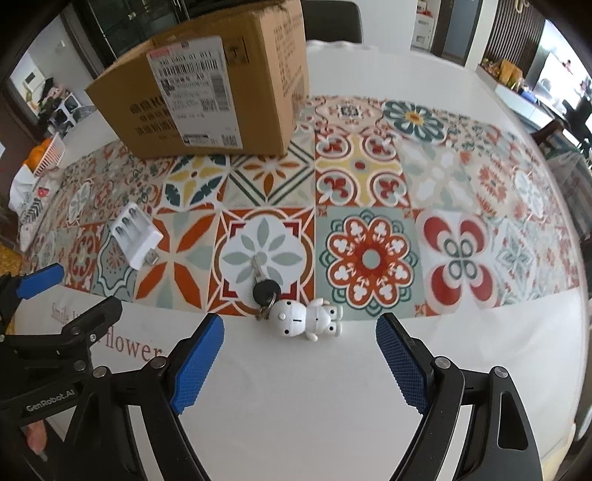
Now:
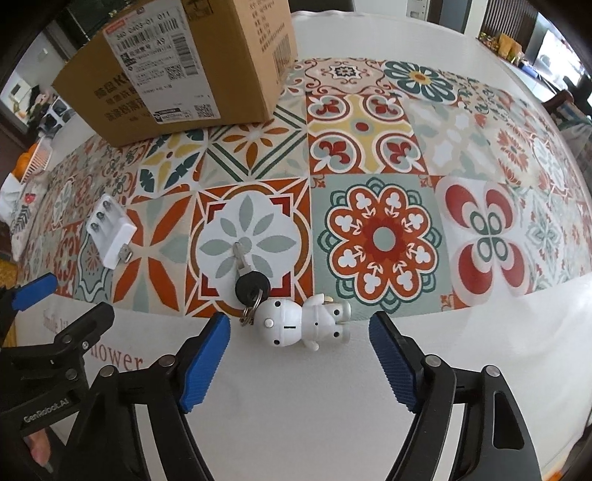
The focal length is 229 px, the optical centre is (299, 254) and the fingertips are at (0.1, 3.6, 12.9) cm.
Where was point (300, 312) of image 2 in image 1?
[304, 310]
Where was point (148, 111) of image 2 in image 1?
[178, 133]
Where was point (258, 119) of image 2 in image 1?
[274, 152]
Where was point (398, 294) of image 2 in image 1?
[380, 302]
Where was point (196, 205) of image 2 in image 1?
[220, 222]
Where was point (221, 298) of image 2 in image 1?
[240, 299]
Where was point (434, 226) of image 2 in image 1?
[412, 250]
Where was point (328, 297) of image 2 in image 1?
[326, 301]
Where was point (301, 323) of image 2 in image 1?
[305, 318]
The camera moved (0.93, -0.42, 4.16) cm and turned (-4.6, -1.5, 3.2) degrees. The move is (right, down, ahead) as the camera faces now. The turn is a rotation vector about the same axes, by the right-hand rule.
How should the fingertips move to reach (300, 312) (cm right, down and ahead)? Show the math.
Match in image 1: (304, 310)
Lens distortion: small
Corrected for the turn = (304, 310) rotated by (4.6, 1.5, -3.2) degrees = (312, 290)
Disparity in y = 290 - 312 = -22 px
Pixels from centre = 290 - 254 = 36 px
Depth = (focal length × move down - pixels from centre × move ahead) / disparity = (229 × (-0.42) - 36 × 4.16) / (-22) = (-96.18 - 149.76) / (-22) = -245.94 / (-22) = 11.2 cm
Right of the camera = (x - centre x) × depth / focal length = (300 - 299) × 11.2 / 229 = 0.0 cm
Down from the camera = (y - centre y) × depth / focal length = (312 - 254) × 11.2 / 229 = 2.8 cm
From the fingertips = (right, down, depth) - fingertips = (0.0, 2.8, 11.2) - (0.1, 3.6, 12.9) = (-0.1, -0.8, -1.7) cm
If I closed now, would that point be between the fingertips? maybe
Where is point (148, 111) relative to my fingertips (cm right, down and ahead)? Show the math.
Match in image 1: (178, 133)
Lens distortion: too large to triangulate
Depth ≈ 15.1 cm
Right of the camera ≈ -14.5 cm
Down from the camera ≈ -13.9 cm
From the fingertips = (right, down, depth) - fingertips = (-14.5, -13.9, 15.1) - (0.1, 3.6, 12.9) = (-14.6, -17.5, 2.2) cm
If I closed now, would that point be between the fingertips? no
